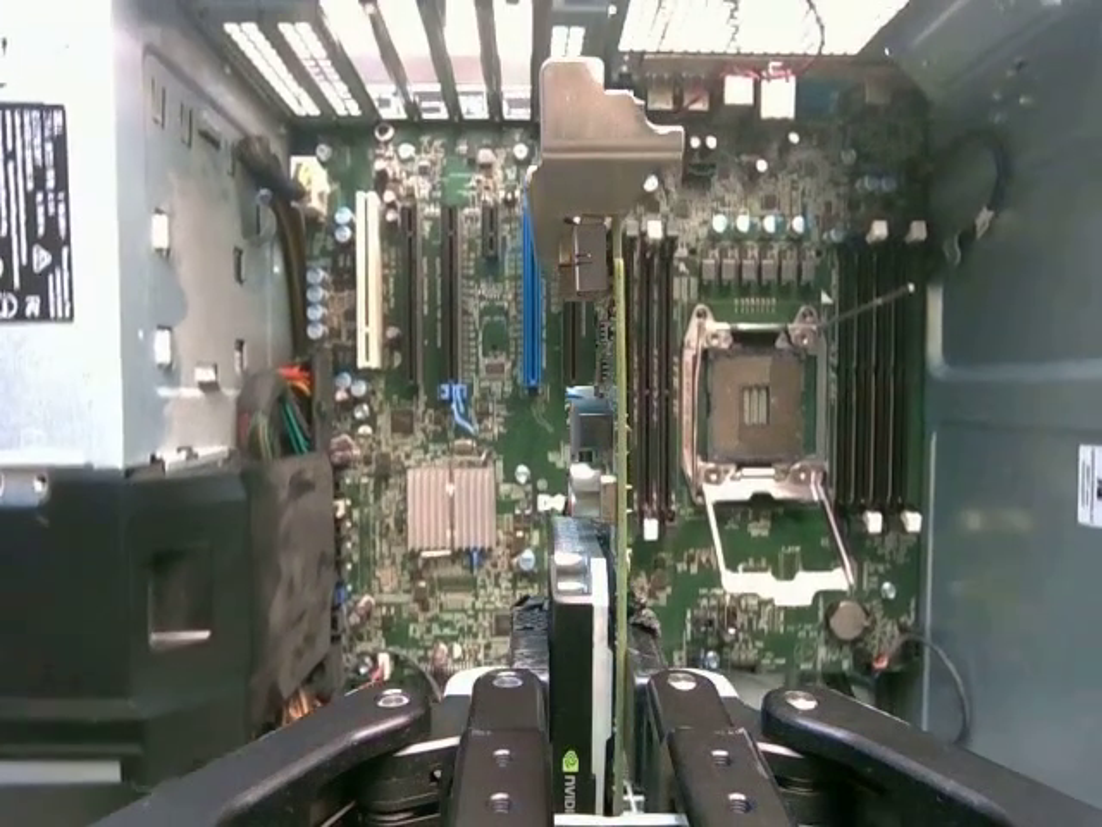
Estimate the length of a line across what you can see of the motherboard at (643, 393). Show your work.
Real size ≈ 30.7 cm
Endpoints: (336, 417), (921, 372)
Apparent size = √((921 − 336)² + (417 − 372)²) = 587 px
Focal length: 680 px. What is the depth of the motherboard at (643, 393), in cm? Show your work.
Distance from the camera = focal length × real size ÷ apparent size = 680 × 30.7 ÷ 587 = 35.6 cm
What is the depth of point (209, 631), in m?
0.222
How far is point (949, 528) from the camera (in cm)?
33.7
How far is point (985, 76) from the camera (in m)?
0.276
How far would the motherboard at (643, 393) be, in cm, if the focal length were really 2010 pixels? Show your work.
Distance from the camera = focal length × real size ÷ apparent size = 2010 × 30.7 ÷ 587 = 105.1 cm
